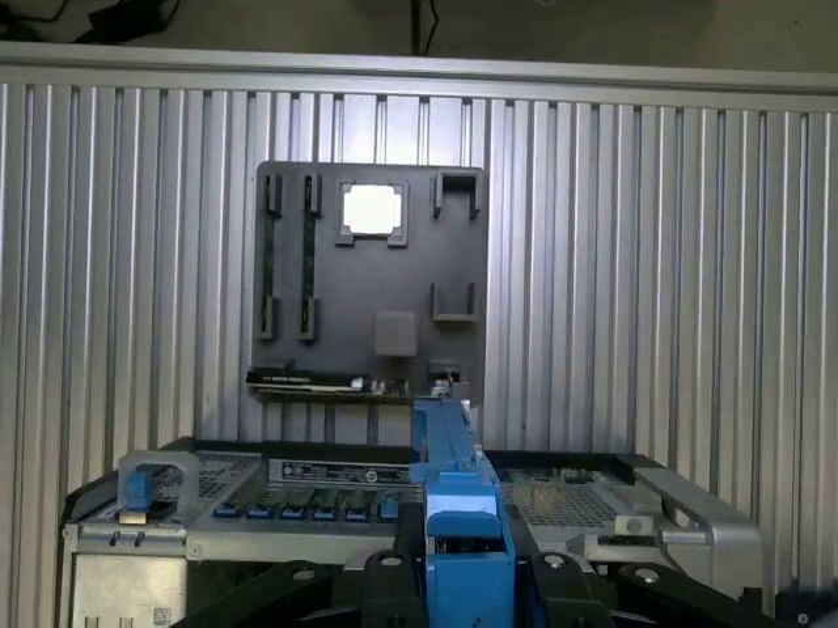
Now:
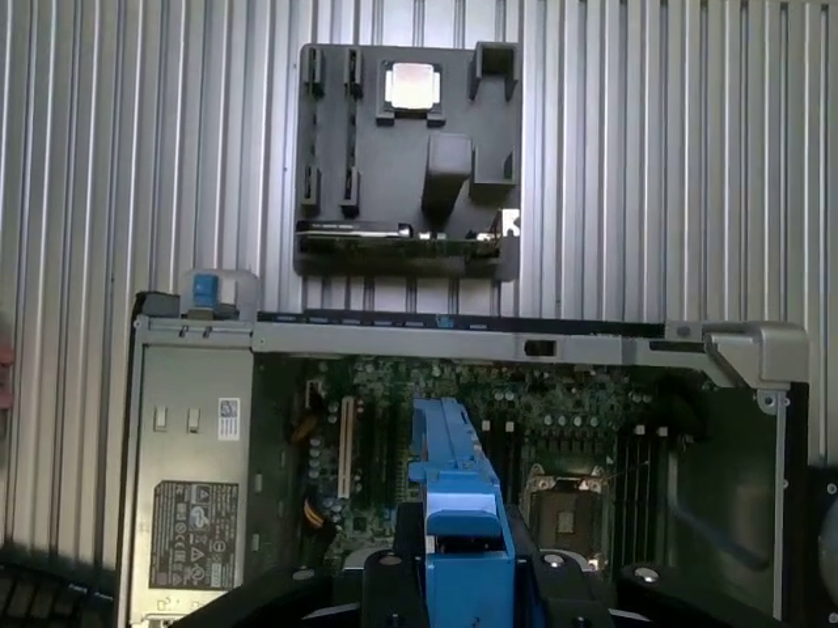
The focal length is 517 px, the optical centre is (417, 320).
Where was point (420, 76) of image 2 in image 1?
[380, 199]
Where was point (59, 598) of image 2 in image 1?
out of view
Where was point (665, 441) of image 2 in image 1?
hidden
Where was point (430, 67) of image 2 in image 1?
[390, 189]
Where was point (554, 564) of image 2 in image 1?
on the gripper
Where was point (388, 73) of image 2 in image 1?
[346, 196]
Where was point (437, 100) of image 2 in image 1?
[398, 223]
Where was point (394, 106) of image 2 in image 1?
[353, 231]
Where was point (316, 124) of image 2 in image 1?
[272, 250]
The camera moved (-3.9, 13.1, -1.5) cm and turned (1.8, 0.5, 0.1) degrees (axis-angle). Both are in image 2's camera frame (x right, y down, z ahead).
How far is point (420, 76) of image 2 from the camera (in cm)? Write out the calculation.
Same point in image 1: (380, 199)
Lens distortion: small
Corrected for the turn = (380, 199) rotated by (-1.8, -0.5, -0.1) degrees = (376, 216)
Parallax in y = 216 − 76 = 140 px
Pixels from centre = 216 − 320 = -104 px
Depth = (focal length × move down − pixels from centre × move ahead) ÷ parallax = (517 × 13.1 − (-104) × (-1.5)) ÷ 140 = (6772.7 − 156) ÷ 140 = 6616.7 ÷ 140 = 47.3 cm
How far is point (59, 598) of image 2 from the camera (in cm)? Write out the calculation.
Same point in image 1: out of view, so can't triangulate
Depth by eye ≈ 43.6 cm
